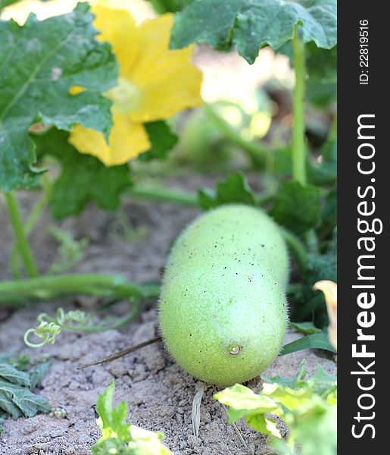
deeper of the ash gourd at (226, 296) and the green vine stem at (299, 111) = The green vine stem
